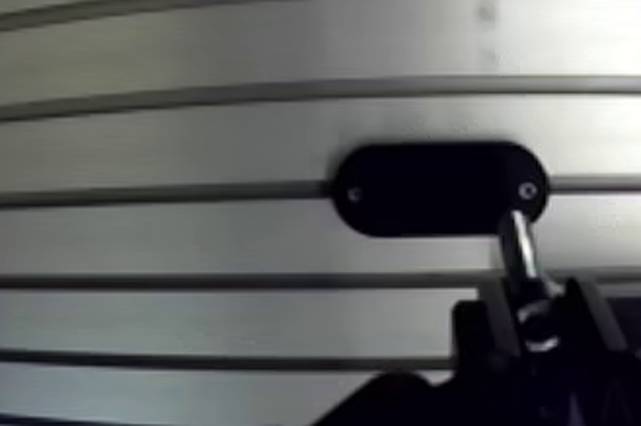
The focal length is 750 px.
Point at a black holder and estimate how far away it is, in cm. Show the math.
Position in the image: (441, 187)
Opposite edges: (324, 188), (550, 188)
Apparent size = 550 − 324 = 226 px
Physical size ≈ 10.9 cm
Distance = focal length × physical size / apparent size = 750 × 10.9 / 226 = 36.2 cm
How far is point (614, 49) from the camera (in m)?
0.341
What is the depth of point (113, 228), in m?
0.382
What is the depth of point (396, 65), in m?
0.348
